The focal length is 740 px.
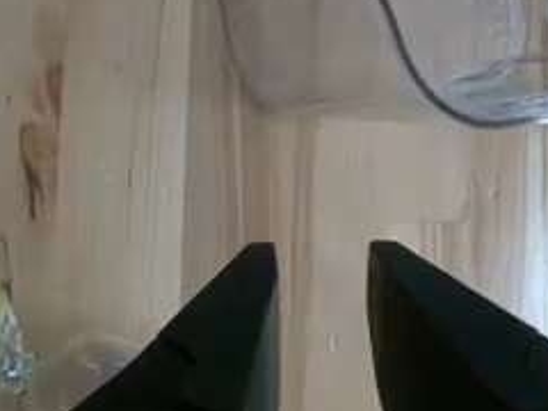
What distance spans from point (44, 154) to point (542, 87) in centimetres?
23.0

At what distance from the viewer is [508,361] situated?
7.0cm

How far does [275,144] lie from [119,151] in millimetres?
60

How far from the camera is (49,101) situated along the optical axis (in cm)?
23.7

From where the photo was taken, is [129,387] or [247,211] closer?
[129,387]

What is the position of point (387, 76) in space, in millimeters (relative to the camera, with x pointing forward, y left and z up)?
(301, -46, 53)

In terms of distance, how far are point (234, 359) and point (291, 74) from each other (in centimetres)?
21.9

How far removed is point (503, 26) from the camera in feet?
1.088

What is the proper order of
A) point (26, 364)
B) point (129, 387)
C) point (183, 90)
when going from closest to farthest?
point (129, 387) < point (26, 364) < point (183, 90)

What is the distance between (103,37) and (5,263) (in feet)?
0.264

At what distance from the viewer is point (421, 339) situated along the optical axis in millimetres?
81

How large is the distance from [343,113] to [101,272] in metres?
0.113

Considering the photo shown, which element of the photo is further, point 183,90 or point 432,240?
point 432,240

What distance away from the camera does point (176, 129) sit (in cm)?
25.8

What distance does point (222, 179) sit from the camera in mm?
267

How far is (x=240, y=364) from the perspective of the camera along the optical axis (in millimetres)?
69

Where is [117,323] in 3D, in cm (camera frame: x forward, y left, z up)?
(25.0, 5.2, -3.9)

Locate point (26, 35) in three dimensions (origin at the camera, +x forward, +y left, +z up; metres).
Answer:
(0.232, 0.080, 0.055)

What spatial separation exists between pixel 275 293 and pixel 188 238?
0.562ft

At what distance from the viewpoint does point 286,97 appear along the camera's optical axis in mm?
279

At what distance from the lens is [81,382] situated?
245 mm

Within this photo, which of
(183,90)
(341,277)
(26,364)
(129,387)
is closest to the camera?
(129,387)

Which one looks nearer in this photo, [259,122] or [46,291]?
[46,291]
